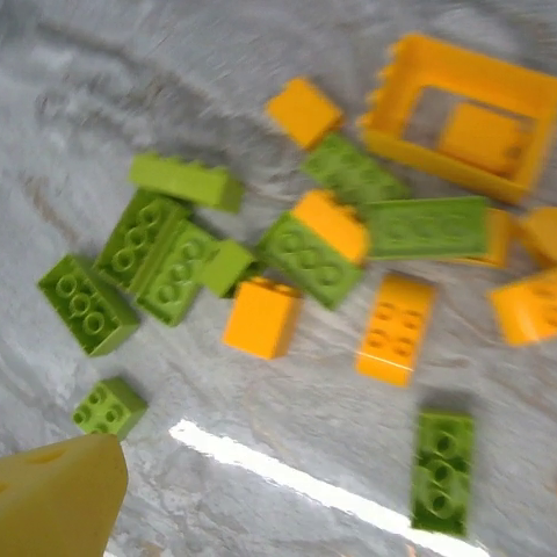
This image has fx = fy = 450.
Along the gripper's forward direction, how far do the fingertips have left to the lone green brick at (443, 470)? -> 4.4 inches.
Which way is the lone green brick at (443, 470), left or right of the gripper jaws? -> Right.
